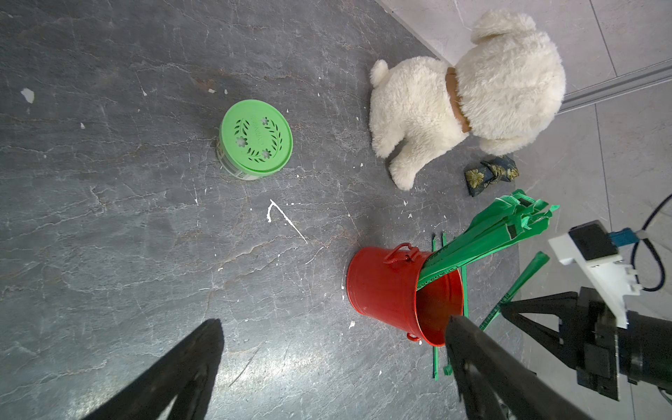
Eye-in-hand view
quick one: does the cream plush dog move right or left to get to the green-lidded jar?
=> left
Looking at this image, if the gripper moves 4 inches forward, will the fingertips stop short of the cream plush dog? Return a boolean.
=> true
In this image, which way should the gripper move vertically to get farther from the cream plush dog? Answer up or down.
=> down
